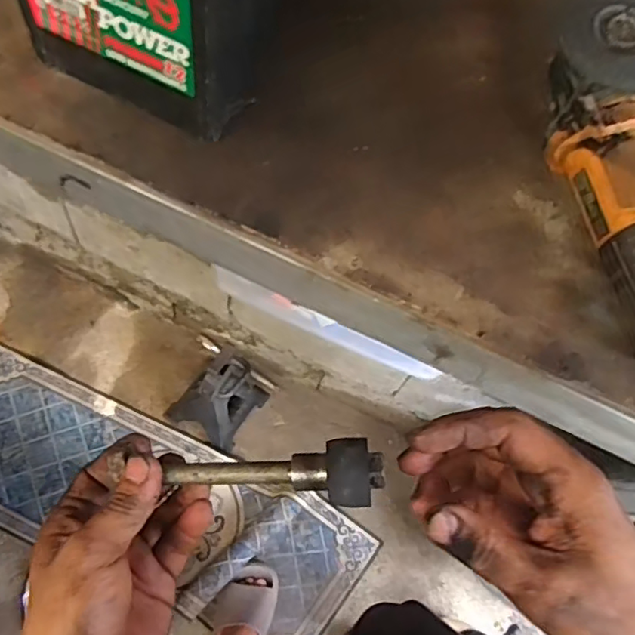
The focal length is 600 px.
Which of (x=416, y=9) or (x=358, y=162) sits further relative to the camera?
(x=416, y=9)

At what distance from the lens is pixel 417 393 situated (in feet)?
4.305

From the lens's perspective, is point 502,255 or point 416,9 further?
point 416,9

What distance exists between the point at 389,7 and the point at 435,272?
0.948ft

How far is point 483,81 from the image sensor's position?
631 millimetres

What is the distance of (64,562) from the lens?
0.251 m

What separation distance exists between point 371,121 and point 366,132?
0.014 metres

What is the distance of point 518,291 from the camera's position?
0.545 meters

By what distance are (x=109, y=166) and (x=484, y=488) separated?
0.410 m

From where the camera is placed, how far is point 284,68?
60.5 centimetres

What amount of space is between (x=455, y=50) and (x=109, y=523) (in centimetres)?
56.2

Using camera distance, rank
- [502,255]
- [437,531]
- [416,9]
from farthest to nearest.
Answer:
[416,9] > [502,255] > [437,531]

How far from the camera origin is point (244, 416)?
1441 millimetres

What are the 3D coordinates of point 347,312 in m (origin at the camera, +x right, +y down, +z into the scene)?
(0.021, 0.001, 0.564)

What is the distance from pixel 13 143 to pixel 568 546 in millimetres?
562

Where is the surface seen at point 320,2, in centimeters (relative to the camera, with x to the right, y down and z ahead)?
(-0.7, -29.7, 64.0)

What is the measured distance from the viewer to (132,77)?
530 millimetres

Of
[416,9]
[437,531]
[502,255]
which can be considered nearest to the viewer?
[437,531]

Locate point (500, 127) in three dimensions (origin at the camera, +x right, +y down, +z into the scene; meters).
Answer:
(0.157, -0.164, 0.610)

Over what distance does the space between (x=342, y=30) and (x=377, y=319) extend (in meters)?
0.289

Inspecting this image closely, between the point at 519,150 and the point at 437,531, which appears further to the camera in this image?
the point at 519,150

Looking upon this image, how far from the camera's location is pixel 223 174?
1.793 ft

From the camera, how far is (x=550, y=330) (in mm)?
529
